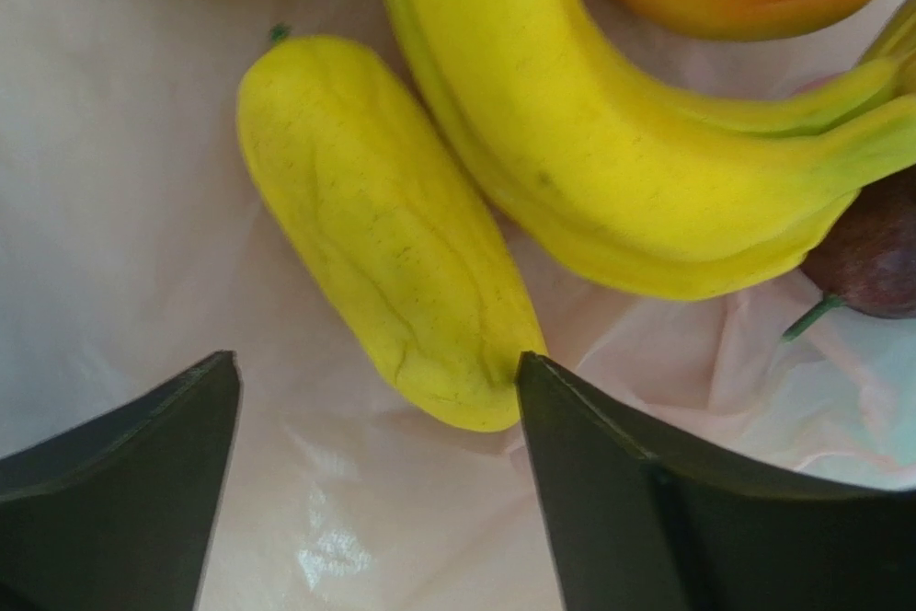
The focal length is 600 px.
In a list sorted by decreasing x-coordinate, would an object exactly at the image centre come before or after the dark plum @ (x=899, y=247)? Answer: After.
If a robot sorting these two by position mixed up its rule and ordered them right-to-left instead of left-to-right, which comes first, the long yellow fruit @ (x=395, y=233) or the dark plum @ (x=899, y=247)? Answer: The dark plum.
